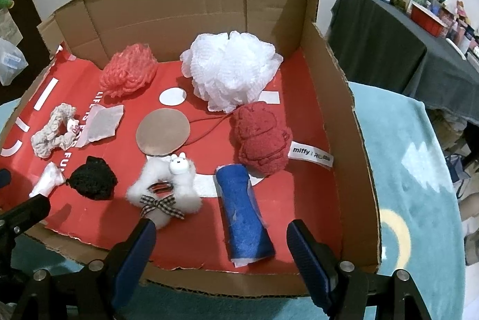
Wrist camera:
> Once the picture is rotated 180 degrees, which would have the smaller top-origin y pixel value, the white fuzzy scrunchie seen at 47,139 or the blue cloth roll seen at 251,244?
the blue cloth roll
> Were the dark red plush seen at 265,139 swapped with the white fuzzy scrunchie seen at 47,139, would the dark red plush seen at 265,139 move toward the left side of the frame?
yes
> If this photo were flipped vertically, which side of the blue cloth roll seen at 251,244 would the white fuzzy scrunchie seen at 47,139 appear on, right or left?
left
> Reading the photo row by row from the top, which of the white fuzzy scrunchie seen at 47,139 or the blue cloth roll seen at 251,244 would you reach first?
the white fuzzy scrunchie
